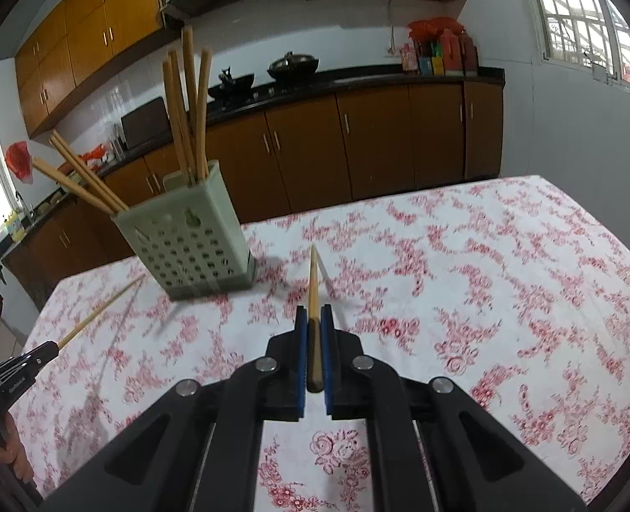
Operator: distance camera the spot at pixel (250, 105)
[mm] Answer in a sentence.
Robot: The spot at pixel (250, 105) lies at roughly 1127 millimeters from the camera.
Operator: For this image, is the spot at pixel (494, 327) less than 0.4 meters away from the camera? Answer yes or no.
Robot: yes
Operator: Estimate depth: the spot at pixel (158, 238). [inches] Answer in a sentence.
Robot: The range from the camera to the spot at pixel (158, 238) is 9.4 inches.
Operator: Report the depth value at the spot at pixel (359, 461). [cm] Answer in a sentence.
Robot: In camera coordinates, the spot at pixel (359, 461) has a depth of 13.6 centimeters.
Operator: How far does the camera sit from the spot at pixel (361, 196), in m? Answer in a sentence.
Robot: The estimated depth of the spot at pixel (361, 196) from the camera is 1.505 meters.
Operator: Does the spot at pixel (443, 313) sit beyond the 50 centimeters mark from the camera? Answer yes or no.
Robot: no
